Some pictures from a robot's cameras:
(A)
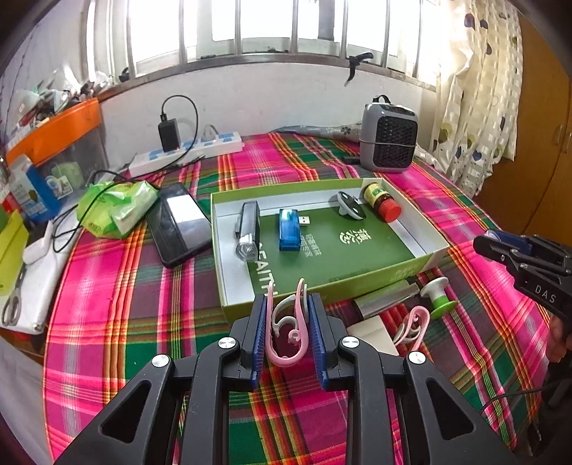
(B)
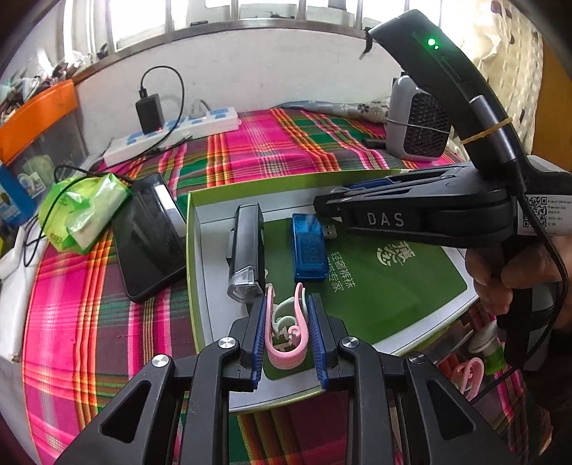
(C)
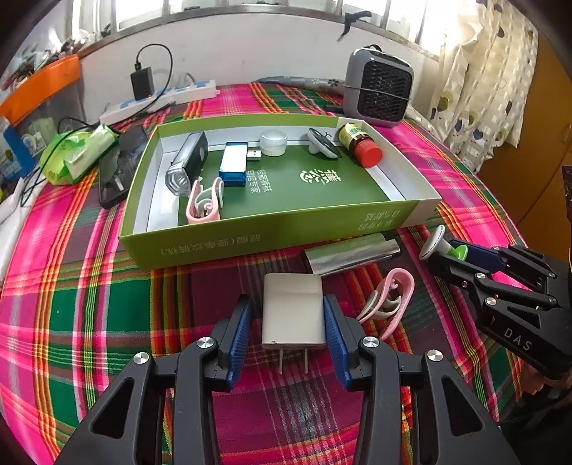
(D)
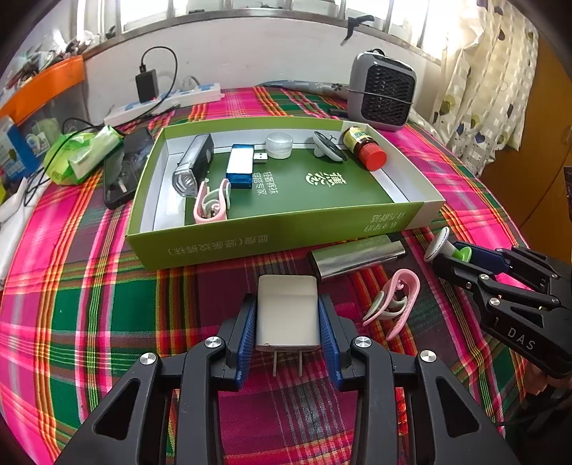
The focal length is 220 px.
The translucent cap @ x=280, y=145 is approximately 2.7 cm in width.
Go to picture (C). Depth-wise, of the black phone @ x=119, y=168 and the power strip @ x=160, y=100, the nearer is the black phone.
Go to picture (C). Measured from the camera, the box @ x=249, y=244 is 13.0 cm away.
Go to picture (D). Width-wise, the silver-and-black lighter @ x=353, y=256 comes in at 2.0 cm.
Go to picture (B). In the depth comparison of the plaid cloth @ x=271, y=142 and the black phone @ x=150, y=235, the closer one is the black phone.
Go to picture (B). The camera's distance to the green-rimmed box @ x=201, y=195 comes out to 15.5 cm.
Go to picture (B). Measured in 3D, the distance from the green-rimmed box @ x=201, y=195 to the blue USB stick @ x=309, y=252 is 9.1 cm.
